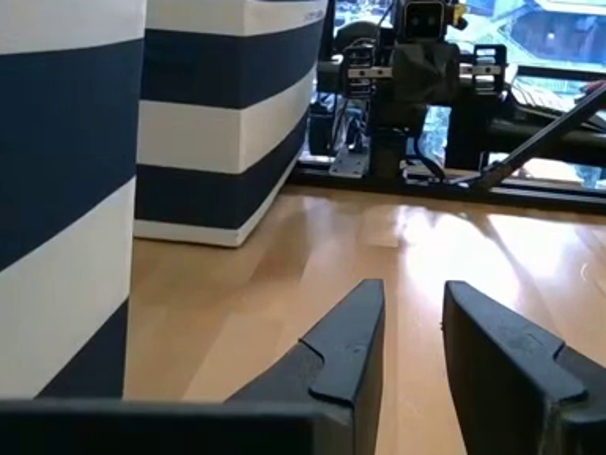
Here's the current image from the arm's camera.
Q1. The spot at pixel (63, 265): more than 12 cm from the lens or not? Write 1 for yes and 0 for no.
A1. 1

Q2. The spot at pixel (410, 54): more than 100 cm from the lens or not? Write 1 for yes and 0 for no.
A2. 0

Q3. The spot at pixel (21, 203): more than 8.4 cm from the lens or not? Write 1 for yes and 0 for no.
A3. 1

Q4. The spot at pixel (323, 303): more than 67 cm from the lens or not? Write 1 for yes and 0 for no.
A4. 0

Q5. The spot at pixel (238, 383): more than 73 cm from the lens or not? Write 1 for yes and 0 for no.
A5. 0

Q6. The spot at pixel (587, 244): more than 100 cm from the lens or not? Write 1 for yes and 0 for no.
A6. 0

